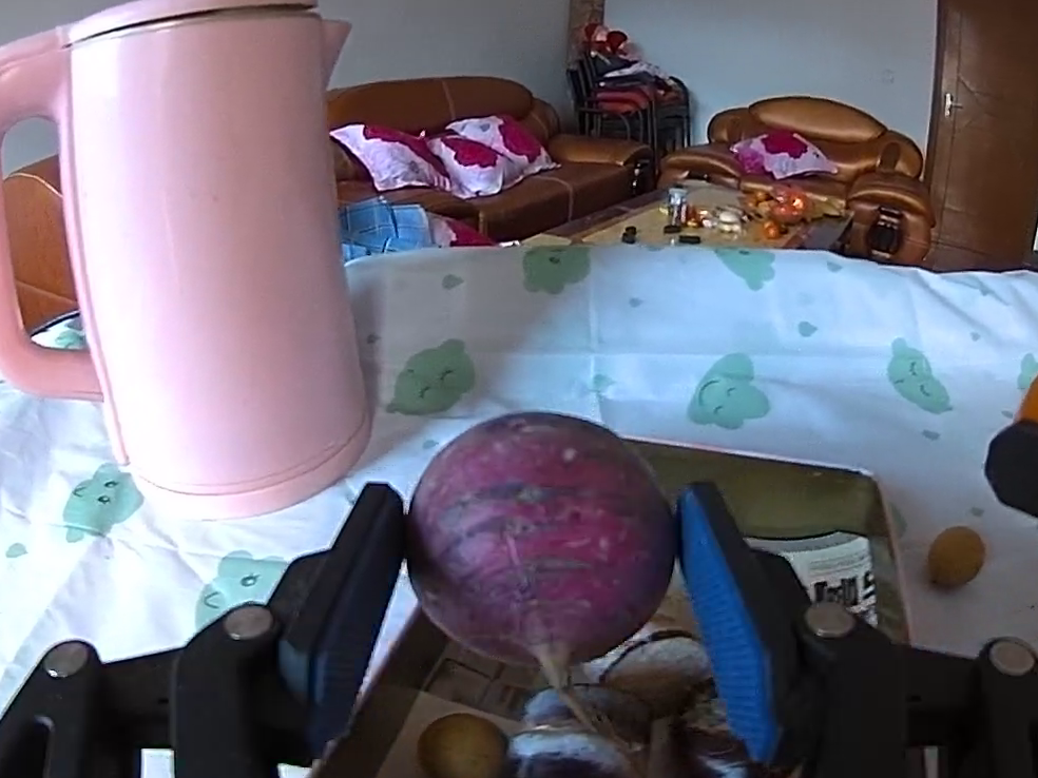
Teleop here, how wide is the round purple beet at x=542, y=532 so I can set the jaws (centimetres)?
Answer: Maybe 4.7 centimetres.
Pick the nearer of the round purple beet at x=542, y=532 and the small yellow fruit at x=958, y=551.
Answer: The round purple beet is closest.
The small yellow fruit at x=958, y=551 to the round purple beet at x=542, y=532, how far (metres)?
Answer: My estimate is 0.221 metres.
